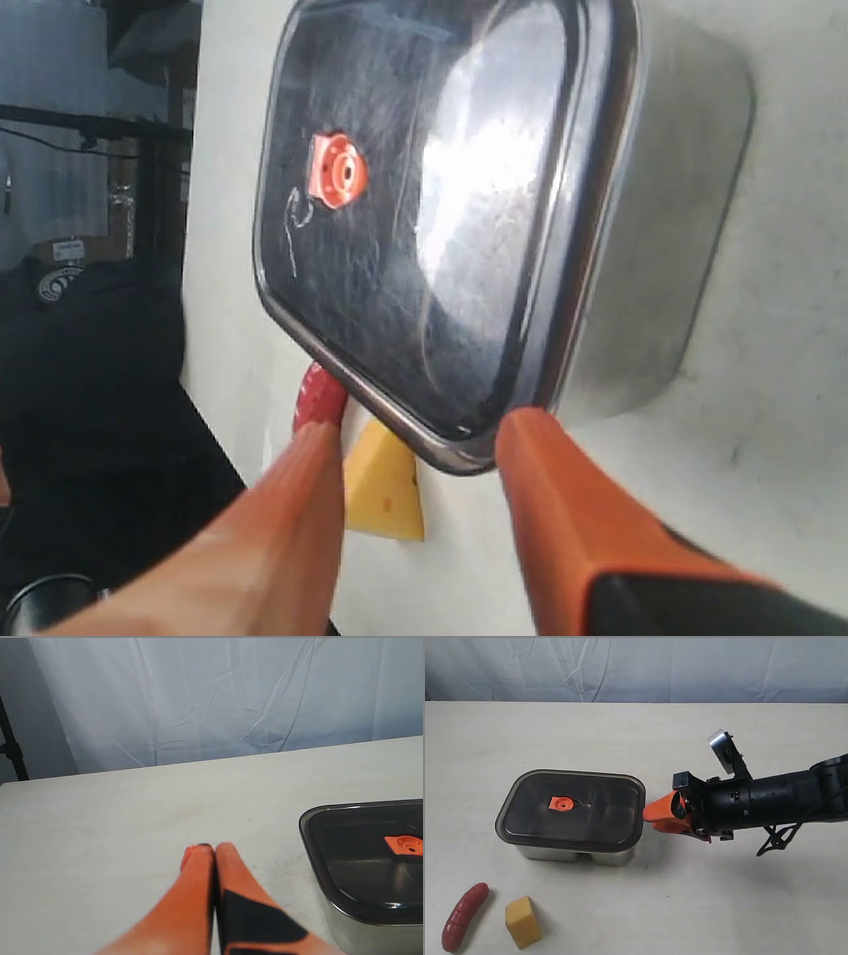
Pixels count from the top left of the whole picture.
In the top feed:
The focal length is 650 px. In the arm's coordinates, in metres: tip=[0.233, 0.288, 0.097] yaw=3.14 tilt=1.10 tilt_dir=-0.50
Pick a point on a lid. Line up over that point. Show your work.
Lid: pixel (438, 226)
Spot straight below the gripper: (787, 438)
Offset right in the picture ≈ -0.059 m
Offset up in the picture ≈ 0.059 m
Picture right, in the arm's axes = (cos(yaw), sin(yaw)) = (cos(3.14), sin(3.14)) = (-1.000, 0.002)
Picture up, in the arm's axes = (-sin(yaw), cos(yaw)) = (-0.002, -1.000)
Move = offset right × picture right + offset up × picture up = -0.059 × (-1.000, 0.002) + 0.059 × (-0.002, -1.000) = (0.059, -0.059) m
New position = tip + move = (0.233, 0.288) + (0.059, -0.059) = (0.292, 0.229) m
Distance to move = √(0.059² + (-0.059)²) = 0.083 m
Already lined up (within 0.02 m)? 0.083 ≥ 0.02, so no
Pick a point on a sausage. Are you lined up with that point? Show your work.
Sausage: pixel (314, 395)
Spot straight below the gripper: (787, 438)
Offset right in the picture ≈ -0.287 m
Offset up in the picture ≈ -0.009 m, ignoring height (the point only appears above the landing spot because of the viewpoint)
Picture right, in the arm's axes = (cos(yaw), sin(yaw)) = (cos(3.14), sin(3.14)) = (-1.000, 0.002)
Picture up, in the arm's axes = (-sin(yaw), cos(yaw)) = (-0.002, -1.000)
Move = offset right × picture right + offset up × picture up = -0.287 × (-1.000, 0.002) + (-0.009) × (-0.002, -1.000) = (0.287, 0.008) m
New position = tip + move = (0.233, 0.288) + (0.287, 0.008) = (0.520, 0.296) m
Distance to move = √(0.287² + 0.008²) = 0.287 m
Lined up (within 0.02 m)? 0.287 ≥ 0.02, so no
